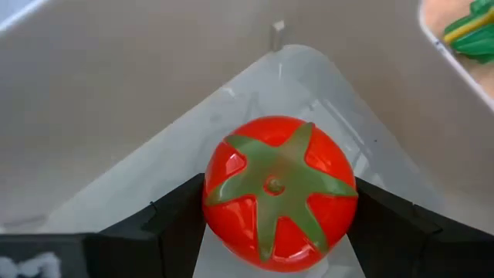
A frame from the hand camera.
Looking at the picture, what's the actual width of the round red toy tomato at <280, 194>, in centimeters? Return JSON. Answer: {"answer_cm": 4.3}
